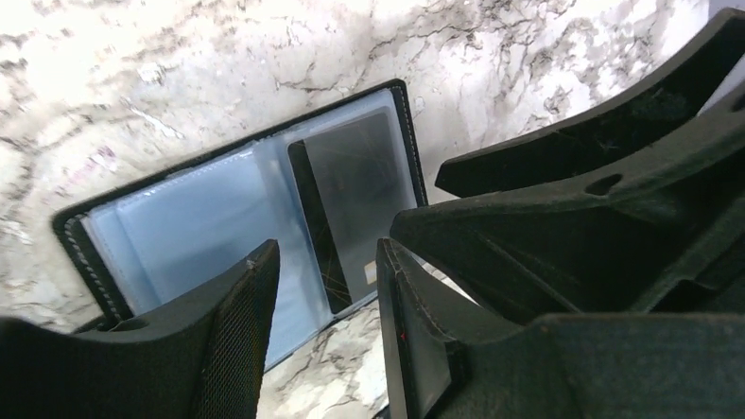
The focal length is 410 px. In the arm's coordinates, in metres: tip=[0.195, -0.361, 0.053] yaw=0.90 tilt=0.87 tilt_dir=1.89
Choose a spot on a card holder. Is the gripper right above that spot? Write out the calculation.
Card holder: at (153, 236)
Going straight down, the gripper lands at: (289, 229)
Offset right in the picture ~ -0.053 m
Offset up in the picture ~ 0.004 m
Picture right, in the arm's axes = (cos(yaw), sin(yaw)) = (cos(0.90), sin(0.90)) = (0.622, 0.783)
Picture up, in the arm's axes = (-sin(yaw), cos(yaw)) = (-0.783, 0.622)
Move = offset right * picture right + offset up * picture up = -0.053 * (0.622, 0.783) + 0.004 * (-0.783, 0.622) = (-0.036, -0.039) m
Goal = tip + move = (0.195, -0.361) + (-0.036, -0.039) = (0.159, -0.400) m
Distance to move = sqrt((-0.036)**2 + (-0.039)**2) = 0.053 m
Lined up (within 0.02 m)? 0.053 >= 0.02, so no
